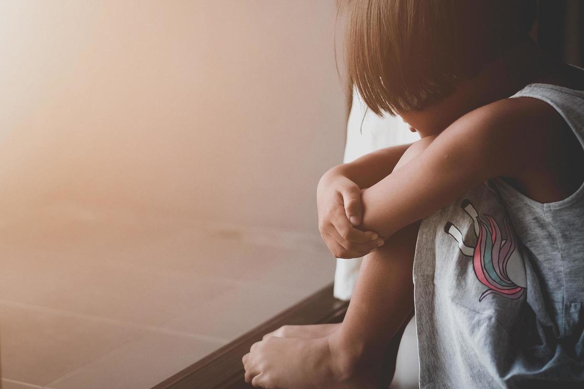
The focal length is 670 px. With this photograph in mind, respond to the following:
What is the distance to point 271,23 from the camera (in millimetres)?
2003

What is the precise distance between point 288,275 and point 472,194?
97 cm

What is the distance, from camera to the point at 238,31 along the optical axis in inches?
81.3

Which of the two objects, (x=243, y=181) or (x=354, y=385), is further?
(x=243, y=181)

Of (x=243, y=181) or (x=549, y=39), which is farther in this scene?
(x=243, y=181)

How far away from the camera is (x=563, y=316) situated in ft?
2.50

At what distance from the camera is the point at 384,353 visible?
91cm

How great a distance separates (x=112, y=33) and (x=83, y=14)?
126mm

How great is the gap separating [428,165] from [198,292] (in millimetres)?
922

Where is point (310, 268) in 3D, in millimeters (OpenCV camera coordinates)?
(48, 192, 1764)

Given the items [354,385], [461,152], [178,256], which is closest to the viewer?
[461,152]

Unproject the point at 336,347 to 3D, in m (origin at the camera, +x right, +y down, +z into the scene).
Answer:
(0.06, 0.20, 0.90)

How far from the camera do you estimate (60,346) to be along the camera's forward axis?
124 centimetres

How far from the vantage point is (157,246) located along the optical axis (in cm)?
195

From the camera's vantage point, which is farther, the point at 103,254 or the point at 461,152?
the point at 103,254

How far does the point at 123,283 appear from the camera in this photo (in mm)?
1627

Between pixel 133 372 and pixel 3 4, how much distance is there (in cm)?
144

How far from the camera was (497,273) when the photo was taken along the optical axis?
75 cm

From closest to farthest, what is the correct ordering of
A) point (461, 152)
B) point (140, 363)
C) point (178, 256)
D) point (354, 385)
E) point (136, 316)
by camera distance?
point (461, 152), point (354, 385), point (140, 363), point (136, 316), point (178, 256)

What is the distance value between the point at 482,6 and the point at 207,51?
4.81ft

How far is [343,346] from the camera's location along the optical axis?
89 centimetres

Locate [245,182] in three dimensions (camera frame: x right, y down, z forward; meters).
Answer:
(-0.14, -0.04, 2.10)

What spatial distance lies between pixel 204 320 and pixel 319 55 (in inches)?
36.1
